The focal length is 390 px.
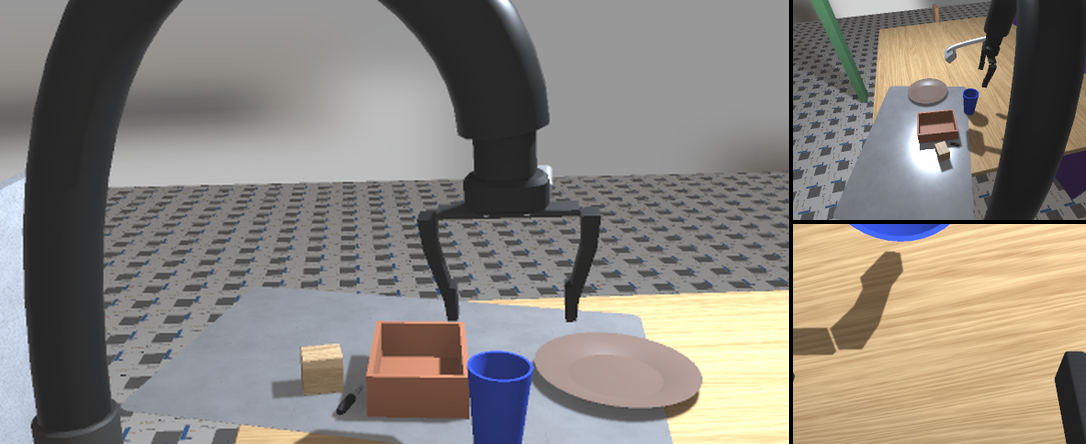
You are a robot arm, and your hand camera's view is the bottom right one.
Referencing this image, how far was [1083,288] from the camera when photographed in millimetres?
350

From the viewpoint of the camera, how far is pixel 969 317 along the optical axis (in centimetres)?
37.3

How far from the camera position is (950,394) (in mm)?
470

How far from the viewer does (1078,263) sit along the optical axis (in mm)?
328

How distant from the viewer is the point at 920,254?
0.317 m
